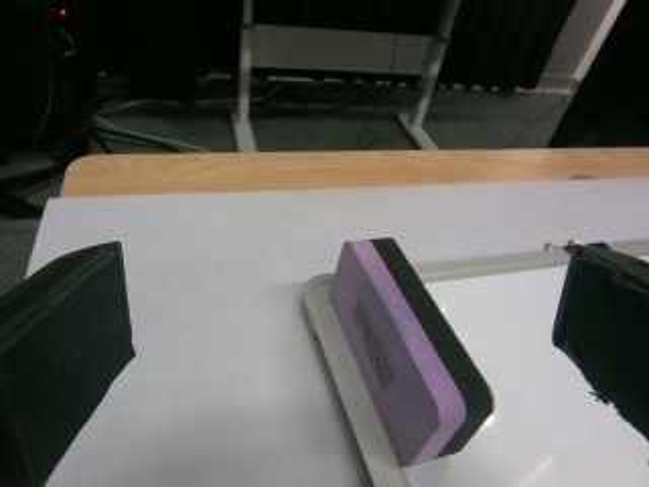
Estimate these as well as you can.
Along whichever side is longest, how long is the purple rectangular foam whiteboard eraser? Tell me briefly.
Around 10.8 centimetres, longest side.

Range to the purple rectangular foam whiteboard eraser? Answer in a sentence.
The camera is 17.4 centimetres from the purple rectangular foam whiteboard eraser.

